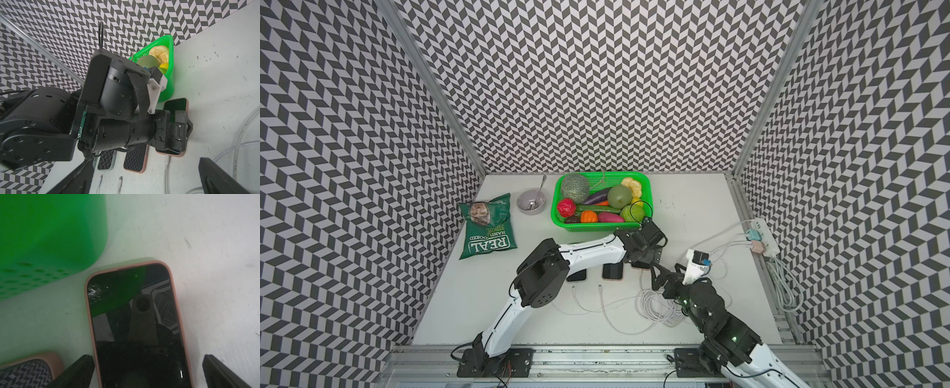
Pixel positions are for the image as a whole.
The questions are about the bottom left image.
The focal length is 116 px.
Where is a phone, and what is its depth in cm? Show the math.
Location: (136, 324)
Opposite edges: (91, 336), (181, 322)
Size in pixels = √((181 − 91)² + (336 − 322)²) = 91 px
Physical size ≈ 7.6 cm
Distance = focal length × physical size / size in pixels = 116 × 7.6 / 91 = 9.7 cm
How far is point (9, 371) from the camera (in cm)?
8.9
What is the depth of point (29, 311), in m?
0.100
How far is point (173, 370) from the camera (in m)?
0.094
